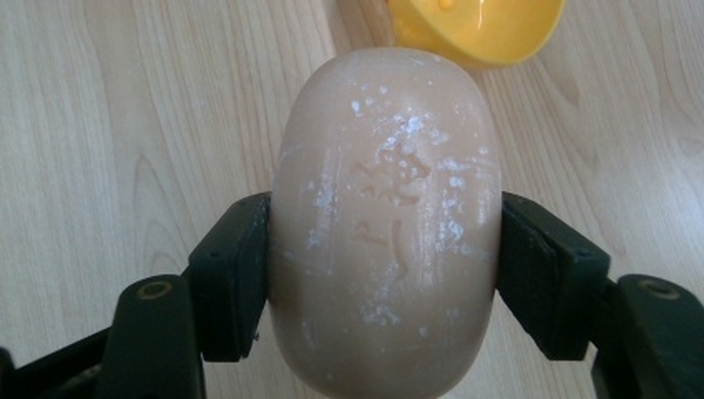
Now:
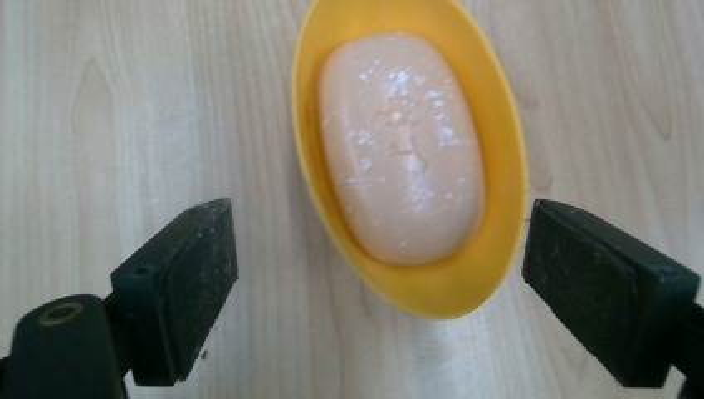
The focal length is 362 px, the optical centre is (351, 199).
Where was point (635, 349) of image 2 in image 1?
on the gripper
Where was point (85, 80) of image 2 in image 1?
out of view
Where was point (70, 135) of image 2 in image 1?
out of view
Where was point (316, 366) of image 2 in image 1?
hidden
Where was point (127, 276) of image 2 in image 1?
on the gripper
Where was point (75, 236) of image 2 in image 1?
[98, 89]
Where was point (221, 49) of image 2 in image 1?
out of view
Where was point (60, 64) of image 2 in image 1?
out of view
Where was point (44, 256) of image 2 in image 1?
[65, 112]
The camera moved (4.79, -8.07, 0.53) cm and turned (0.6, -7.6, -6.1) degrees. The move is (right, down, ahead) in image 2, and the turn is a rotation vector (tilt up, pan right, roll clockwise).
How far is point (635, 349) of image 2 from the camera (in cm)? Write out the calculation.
In image 1: it moves with the camera, so can't triangulate
Depth by eye: about 6.4 cm
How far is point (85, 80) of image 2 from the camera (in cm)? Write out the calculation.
In image 1: out of view, so can't triangulate
Depth by eye: about 19.1 cm
